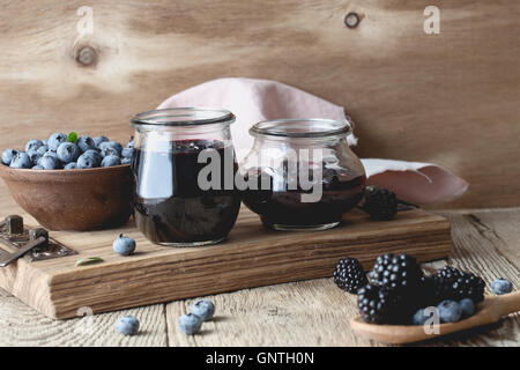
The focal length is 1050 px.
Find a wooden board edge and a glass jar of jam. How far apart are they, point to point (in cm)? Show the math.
Wooden board edge: at (230, 285), depth ≈ 67.7 cm
Glass jar of jam: at (184, 176), depth ≈ 65.5 cm
Offset in the image plane ≈ 7.5 cm
Depth offset = 67.7 - 65.5 = 2.2 cm
Total distance = √(offset in the image plane² + depth offset²) = √(7.5² + 2.2²) = 7.8 cm
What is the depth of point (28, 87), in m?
0.843
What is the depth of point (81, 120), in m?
0.857
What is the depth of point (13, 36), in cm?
83.0
